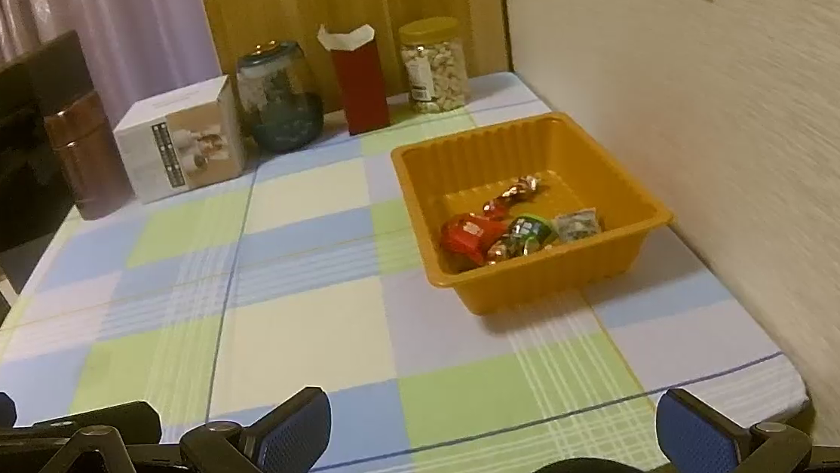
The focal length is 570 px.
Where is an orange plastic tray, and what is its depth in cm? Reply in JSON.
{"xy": [447, 176], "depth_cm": 65.7}
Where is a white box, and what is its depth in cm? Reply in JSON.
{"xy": [179, 141], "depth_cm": 74.6}
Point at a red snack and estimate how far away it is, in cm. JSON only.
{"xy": [467, 237], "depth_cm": 51.7}
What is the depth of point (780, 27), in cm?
32.1
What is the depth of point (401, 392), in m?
0.44
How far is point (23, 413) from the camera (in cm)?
43.9
